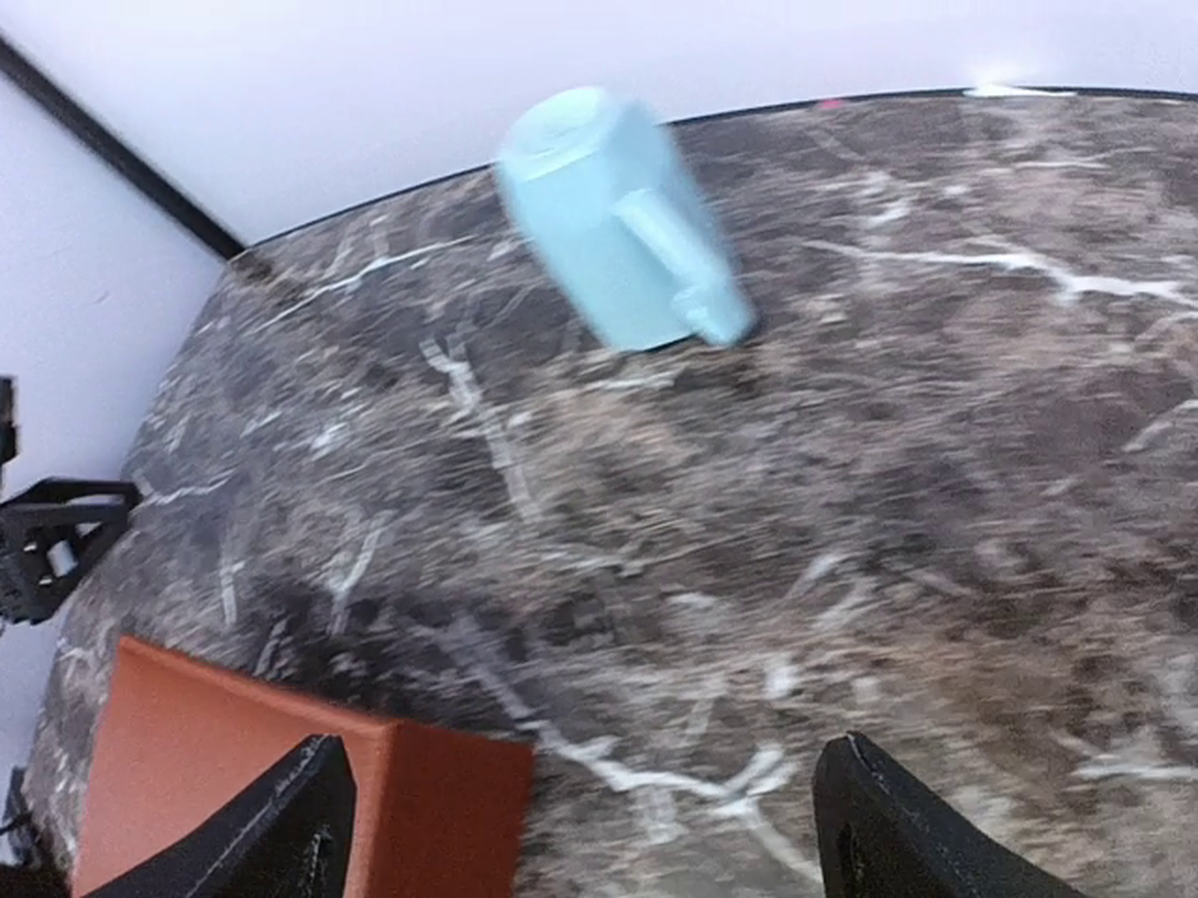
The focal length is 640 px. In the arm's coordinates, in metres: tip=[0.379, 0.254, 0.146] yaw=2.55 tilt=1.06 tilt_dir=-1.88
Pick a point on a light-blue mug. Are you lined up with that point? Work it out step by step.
Light-blue mug: pixel (601, 195)
Where the gripper would land if lowered vertically: (759, 780)
Error right in the image ≈ -0.013 m
Error up in the image ≈ 0.201 m
Image right, in the arm's axes = (cos(yaw), sin(yaw)) = (cos(2.55), sin(2.55)) = (-0.830, 0.558)
Image up, in the arm's axes = (-sin(yaw), cos(yaw)) = (-0.558, -0.830)
Move = error right × image right + error up × image up = -0.013 × (-0.830, 0.558) + 0.201 × (-0.558, -0.830) = (-0.101, -0.174) m
Goal = tip + move = (0.379, 0.254) + (-0.101, -0.174) = (0.278, 0.080) m
Length of the move = √((-0.101)² + (-0.174)²) = 0.201 m
Lined up (within 0.02 m)? 0.201 ≥ 0.02, so no
